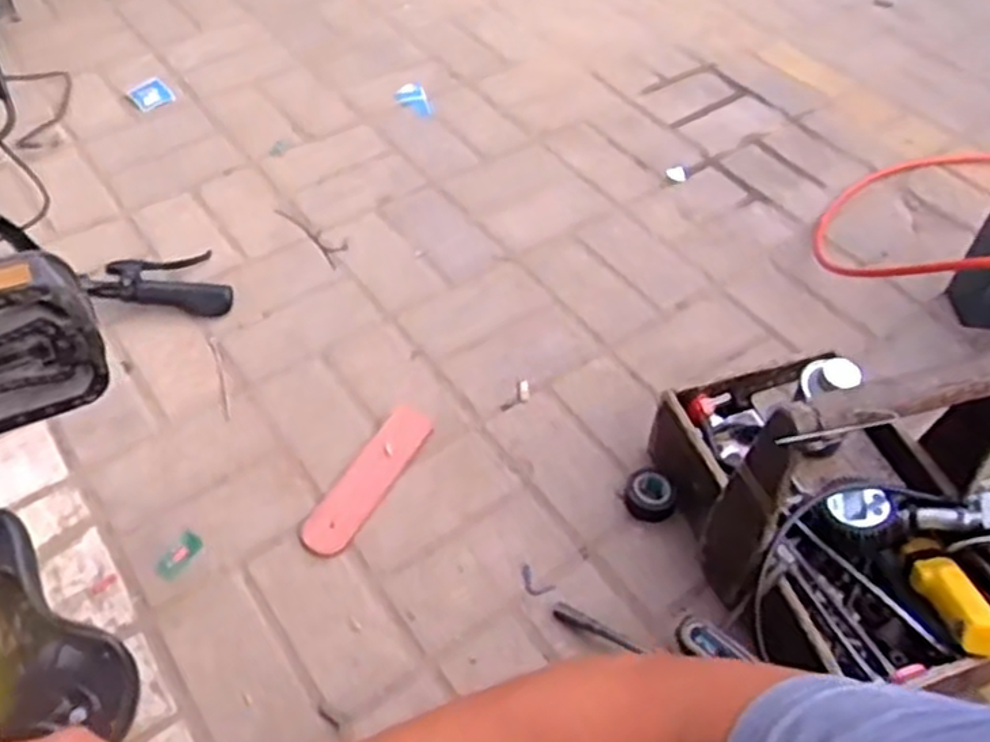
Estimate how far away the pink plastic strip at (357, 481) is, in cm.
95.6
